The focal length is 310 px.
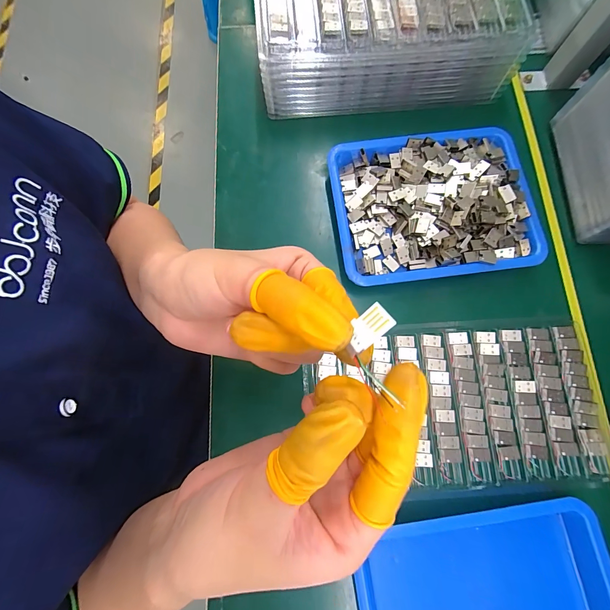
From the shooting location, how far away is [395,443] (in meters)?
0.109

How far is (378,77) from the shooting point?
14.07 inches

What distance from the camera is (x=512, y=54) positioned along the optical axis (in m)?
0.336

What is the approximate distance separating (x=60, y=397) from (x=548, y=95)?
0.586m

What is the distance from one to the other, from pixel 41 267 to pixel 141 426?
0.438 ft

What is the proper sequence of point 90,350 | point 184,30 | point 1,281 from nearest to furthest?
point 1,281 < point 90,350 < point 184,30

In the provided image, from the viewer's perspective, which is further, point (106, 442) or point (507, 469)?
point (507, 469)

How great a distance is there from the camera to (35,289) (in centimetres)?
17.7

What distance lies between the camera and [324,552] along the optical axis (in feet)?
0.386

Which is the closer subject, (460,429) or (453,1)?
(460,429)

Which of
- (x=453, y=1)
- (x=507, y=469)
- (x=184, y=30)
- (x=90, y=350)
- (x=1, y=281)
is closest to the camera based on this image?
(x=1, y=281)

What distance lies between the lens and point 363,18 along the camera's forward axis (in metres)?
0.335

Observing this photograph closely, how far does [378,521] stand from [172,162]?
149.0 centimetres

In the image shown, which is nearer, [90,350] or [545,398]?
[90,350]

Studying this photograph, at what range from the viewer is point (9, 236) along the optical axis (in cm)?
16.8

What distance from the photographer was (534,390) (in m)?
0.308

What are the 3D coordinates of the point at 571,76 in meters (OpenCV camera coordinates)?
(0.338, -0.290, 0.391)

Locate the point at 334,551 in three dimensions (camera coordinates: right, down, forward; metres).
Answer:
(0.011, 0.094, 0.118)

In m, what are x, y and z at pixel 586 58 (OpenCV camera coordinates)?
(0.338, -0.296, 0.371)

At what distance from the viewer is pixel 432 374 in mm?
315

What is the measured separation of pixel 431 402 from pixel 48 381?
1.013ft

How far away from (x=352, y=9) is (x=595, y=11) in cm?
26.2

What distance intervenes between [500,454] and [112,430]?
336mm
